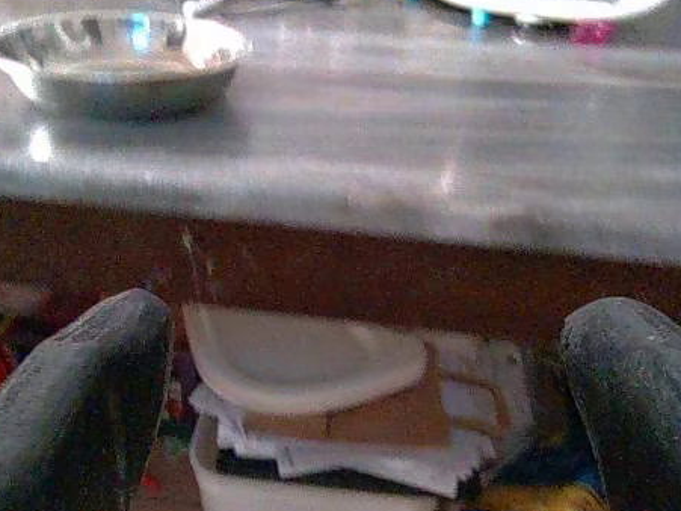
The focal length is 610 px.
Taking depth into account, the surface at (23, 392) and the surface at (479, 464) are 70.8 cm apart.
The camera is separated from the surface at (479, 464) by 70.5 cm.
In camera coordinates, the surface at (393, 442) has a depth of 71.1 cm.
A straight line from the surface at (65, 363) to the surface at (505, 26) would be 58.5 cm long.
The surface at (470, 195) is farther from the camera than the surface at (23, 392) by 19.7 cm.
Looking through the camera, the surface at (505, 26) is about 57.9 cm away.
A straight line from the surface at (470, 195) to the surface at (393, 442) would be 51.1 cm long.
